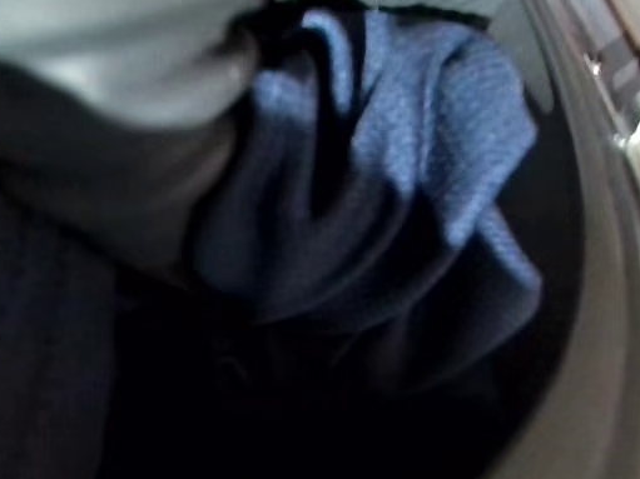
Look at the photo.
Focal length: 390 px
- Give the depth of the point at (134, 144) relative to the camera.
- Approximately 6.2 cm.
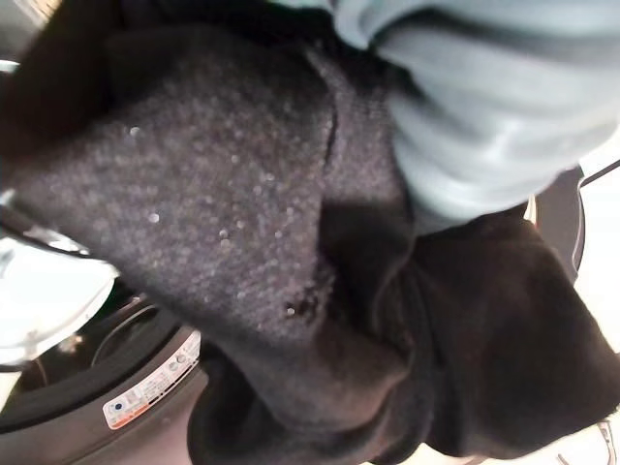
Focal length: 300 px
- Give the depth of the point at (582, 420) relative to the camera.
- Approximately 8.6 cm.
